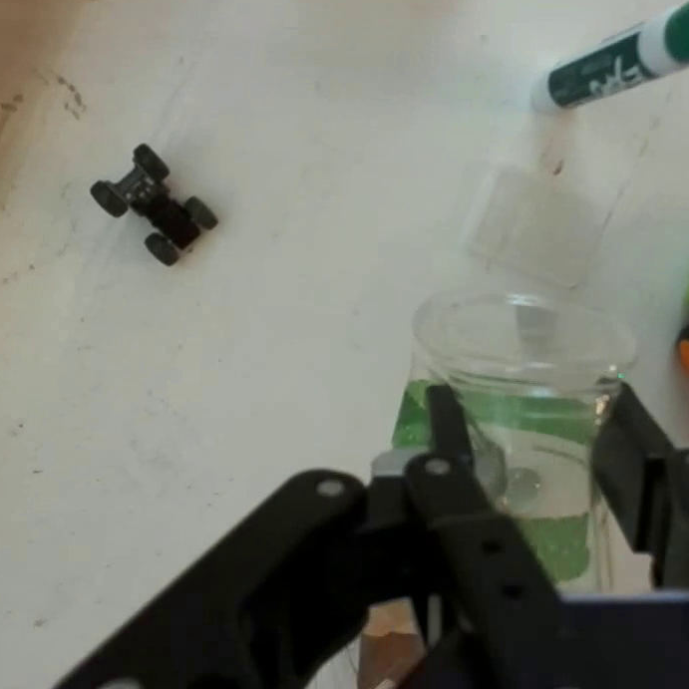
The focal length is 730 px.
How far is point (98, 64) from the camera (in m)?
0.255
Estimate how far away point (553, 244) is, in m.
0.299
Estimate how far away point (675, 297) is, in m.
0.314
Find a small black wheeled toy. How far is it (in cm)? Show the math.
Position in the image: (178, 218)
Edge pixels: (124, 176), (191, 244)
Span in pixels = √((191 − 124)² + (244 − 176)²) = 95 px
True span ≈ 3.1 cm
Distance from the camera = focal length × true span ÷ span in pixels = 730 × 3.1 ÷ 95 = 23.8 cm
